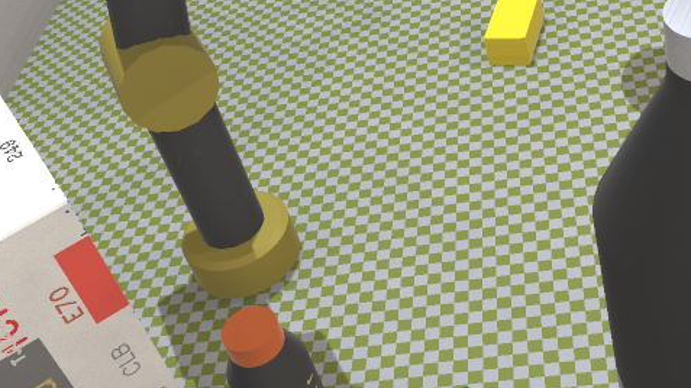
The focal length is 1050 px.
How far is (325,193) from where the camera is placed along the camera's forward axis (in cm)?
76.1

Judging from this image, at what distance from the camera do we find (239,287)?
694mm

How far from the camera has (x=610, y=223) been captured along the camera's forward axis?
33.9 centimetres

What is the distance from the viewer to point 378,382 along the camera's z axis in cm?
62.4
